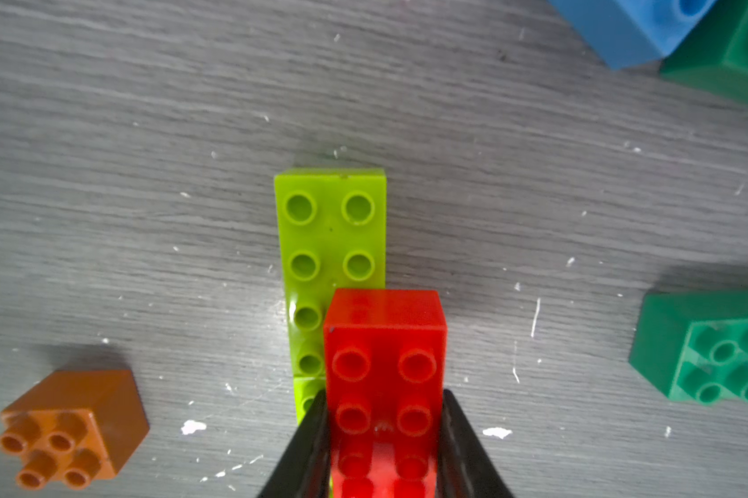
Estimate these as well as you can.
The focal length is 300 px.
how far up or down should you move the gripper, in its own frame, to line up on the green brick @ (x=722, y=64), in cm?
up: 9.0cm
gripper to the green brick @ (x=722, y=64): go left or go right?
right
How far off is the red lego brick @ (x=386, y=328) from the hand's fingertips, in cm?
3.4cm
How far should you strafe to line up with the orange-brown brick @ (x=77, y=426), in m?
left: 0.110m
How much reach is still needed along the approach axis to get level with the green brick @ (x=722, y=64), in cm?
2.6cm
